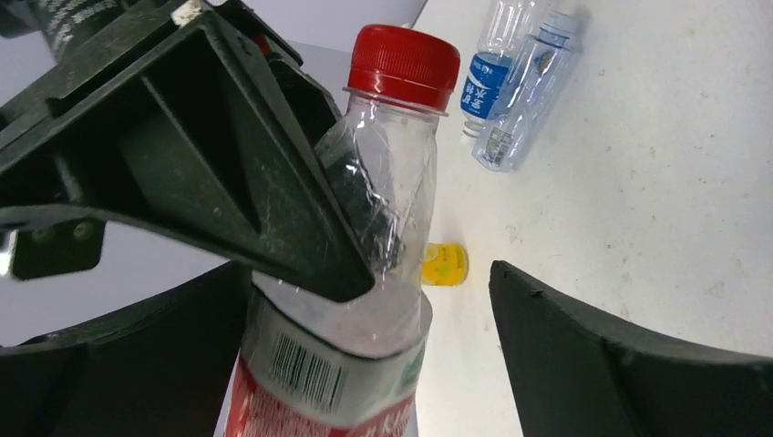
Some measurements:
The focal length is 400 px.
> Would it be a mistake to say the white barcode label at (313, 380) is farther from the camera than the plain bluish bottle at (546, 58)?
yes
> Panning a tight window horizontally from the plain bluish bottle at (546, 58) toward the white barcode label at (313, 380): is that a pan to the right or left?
left
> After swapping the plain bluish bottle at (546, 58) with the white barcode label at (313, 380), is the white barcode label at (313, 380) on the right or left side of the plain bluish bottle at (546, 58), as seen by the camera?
right
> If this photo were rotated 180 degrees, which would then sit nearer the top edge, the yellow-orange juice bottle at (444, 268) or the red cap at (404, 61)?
the yellow-orange juice bottle
